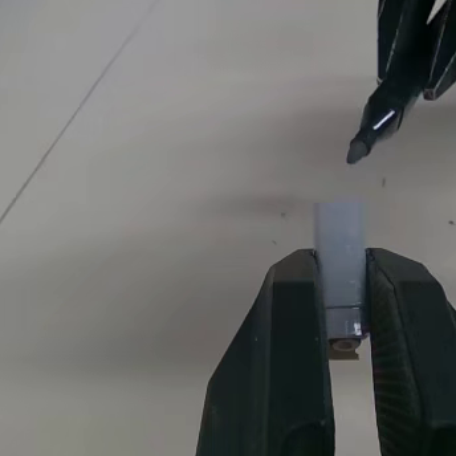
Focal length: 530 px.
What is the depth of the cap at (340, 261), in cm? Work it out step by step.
Actual span ≈ 2.5 cm
Edge pixels: (337, 202), (344, 338)
Span in the image = √((344 − 337)² + (338 − 202)²) = 136 px
Depth = focal length × actual span ÷ span in the image = 530 × 2.5 ÷ 136 = 9.7 cm
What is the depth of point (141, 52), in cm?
39.4
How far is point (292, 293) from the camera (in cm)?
7.8
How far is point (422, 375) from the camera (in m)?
0.064
